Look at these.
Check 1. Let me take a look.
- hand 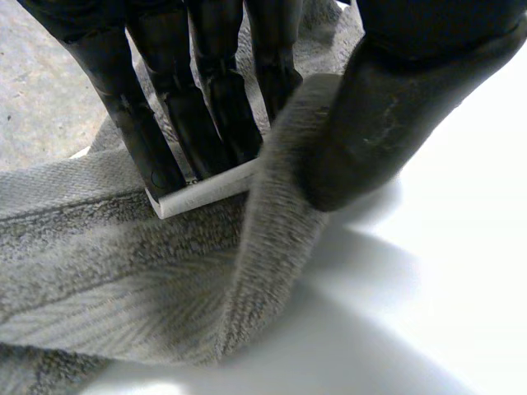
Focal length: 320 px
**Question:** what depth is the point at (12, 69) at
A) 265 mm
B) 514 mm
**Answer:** B

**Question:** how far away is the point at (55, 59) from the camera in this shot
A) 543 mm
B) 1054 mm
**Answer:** A

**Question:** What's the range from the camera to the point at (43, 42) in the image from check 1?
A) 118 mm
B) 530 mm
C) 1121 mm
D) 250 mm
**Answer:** B

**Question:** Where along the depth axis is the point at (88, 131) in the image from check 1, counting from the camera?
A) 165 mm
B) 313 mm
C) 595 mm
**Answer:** C

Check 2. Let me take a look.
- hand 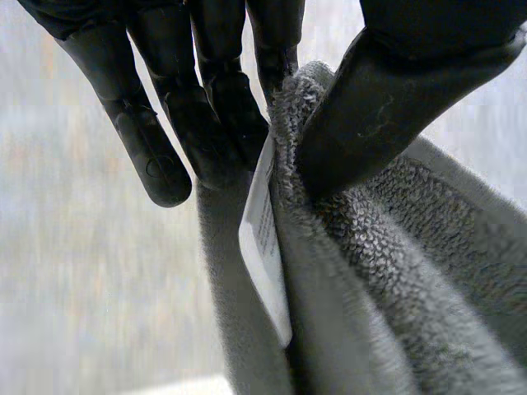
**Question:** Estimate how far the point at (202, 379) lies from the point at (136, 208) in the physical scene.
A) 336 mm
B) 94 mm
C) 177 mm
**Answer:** A

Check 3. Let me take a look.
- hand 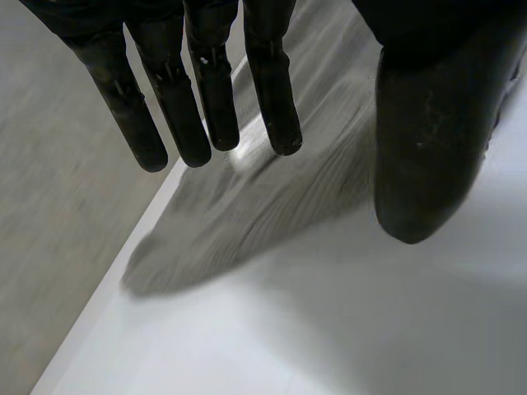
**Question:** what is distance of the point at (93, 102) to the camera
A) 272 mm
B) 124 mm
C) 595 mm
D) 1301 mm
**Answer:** C

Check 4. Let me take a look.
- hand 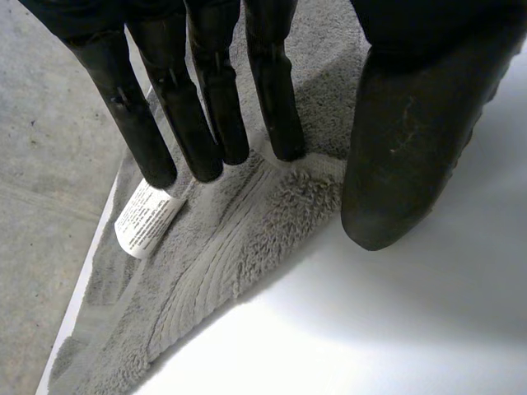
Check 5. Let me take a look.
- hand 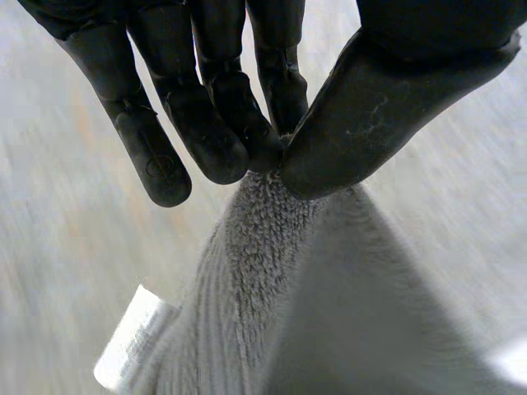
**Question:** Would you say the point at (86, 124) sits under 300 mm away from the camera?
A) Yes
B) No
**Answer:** B

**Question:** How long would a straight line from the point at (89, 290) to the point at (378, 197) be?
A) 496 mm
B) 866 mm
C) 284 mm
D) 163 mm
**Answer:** A

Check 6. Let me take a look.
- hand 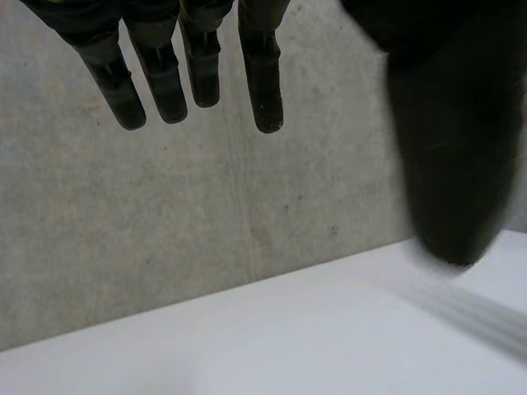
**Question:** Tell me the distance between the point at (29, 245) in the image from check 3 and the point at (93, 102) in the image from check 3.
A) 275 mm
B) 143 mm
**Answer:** A

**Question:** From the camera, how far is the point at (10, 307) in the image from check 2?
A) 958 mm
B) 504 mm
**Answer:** B

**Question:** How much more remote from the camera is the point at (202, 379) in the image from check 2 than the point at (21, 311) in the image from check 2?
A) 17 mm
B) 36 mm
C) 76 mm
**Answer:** C

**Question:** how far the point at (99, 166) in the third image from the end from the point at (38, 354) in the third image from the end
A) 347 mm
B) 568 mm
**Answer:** A

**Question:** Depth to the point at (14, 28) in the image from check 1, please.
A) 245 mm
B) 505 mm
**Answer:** B

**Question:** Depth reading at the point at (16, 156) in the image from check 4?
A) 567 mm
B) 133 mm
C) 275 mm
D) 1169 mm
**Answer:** A

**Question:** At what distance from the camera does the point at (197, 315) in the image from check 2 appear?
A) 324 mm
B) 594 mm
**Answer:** B

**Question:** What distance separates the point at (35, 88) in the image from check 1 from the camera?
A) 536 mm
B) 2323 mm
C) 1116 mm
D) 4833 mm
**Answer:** A

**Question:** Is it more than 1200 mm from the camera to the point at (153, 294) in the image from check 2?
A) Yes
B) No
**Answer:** B

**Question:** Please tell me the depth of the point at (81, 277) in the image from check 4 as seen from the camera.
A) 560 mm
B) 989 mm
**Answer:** A

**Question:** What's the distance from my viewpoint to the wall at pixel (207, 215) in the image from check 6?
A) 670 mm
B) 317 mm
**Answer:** A

